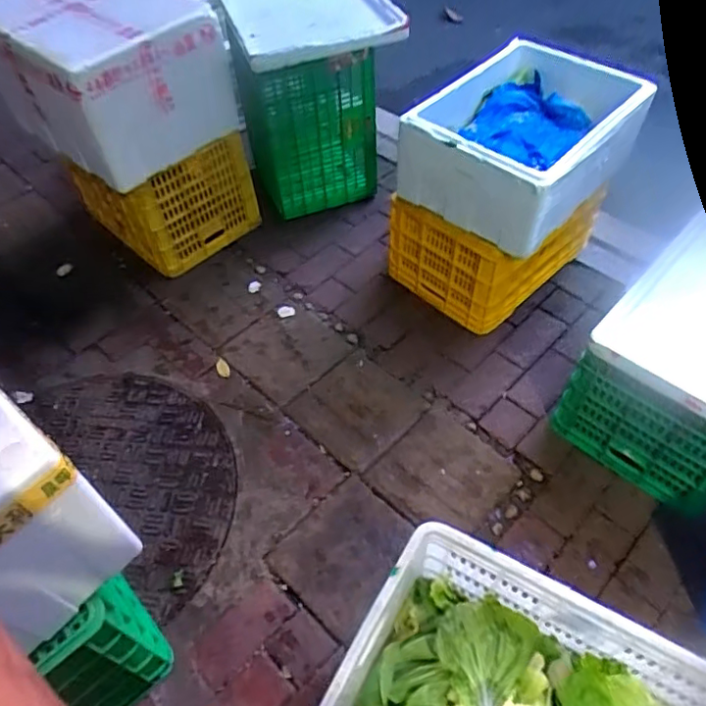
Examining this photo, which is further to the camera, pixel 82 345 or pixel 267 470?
pixel 82 345

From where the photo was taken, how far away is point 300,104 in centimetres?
179.2

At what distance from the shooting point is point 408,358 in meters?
1.64

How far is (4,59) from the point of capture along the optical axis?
164.3 centimetres

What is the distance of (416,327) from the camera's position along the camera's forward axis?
1.70 metres

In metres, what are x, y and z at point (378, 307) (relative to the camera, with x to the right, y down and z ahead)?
(0.075, -0.137, 1.734)

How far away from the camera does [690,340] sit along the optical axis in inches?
46.36

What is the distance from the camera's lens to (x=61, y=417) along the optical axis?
1.60m

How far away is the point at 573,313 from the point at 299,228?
3.053ft

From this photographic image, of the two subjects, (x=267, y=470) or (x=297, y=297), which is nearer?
(x=267, y=470)

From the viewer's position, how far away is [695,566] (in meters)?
1.30

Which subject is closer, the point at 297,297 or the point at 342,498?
the point at 342,498

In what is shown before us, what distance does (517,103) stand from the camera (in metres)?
1.58

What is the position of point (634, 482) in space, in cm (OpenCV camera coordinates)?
(66.8, 30.8, 136.6)

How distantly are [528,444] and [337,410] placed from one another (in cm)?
50.4

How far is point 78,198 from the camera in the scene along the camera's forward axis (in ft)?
6.89

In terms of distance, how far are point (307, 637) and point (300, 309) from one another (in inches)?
35.87

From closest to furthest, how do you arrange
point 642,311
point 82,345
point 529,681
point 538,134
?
point 529,681, point 642,311, point 538,134, point 82,345

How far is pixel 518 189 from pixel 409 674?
1035 millimetres

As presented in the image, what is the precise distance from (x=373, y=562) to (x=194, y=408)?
0.65 meters

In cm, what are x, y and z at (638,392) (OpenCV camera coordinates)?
(60.0, 8.3, 121.1)

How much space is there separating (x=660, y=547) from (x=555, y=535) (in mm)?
220

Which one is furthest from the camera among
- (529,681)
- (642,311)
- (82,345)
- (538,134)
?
(82,345)
